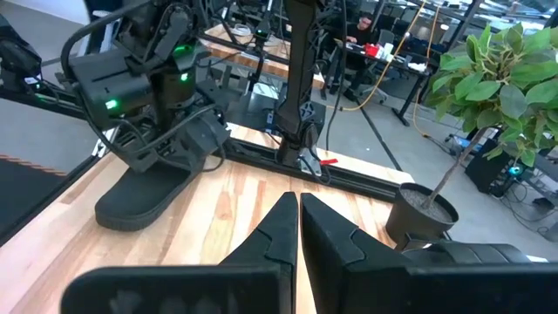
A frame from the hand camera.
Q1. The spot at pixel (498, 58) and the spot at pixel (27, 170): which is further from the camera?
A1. spot at pixel (27, 170)

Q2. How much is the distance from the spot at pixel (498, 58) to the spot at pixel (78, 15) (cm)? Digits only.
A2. 489

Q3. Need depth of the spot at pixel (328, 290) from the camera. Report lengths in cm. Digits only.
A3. 7

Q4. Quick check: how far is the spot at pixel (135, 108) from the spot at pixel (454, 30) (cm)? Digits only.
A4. 497

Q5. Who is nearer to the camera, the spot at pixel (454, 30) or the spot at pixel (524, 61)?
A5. spot at pixel (524, 61)

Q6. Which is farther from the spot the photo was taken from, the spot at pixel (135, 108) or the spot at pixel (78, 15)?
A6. spot at pixel (78, 15)

